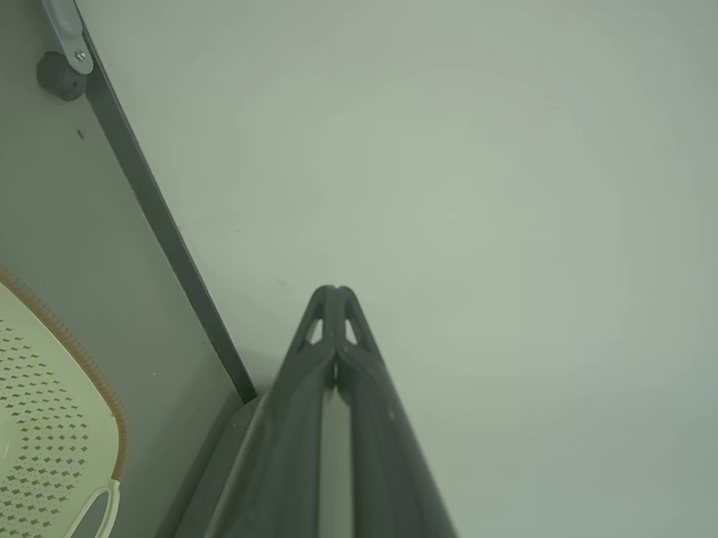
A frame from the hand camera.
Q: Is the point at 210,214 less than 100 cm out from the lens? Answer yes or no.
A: Yes
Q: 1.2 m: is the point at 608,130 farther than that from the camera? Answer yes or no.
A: No
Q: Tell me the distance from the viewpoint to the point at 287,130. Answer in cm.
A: 57.0
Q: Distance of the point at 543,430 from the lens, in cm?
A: 81.4
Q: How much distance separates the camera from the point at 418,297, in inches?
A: 27.1
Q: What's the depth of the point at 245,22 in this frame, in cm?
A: 50.4
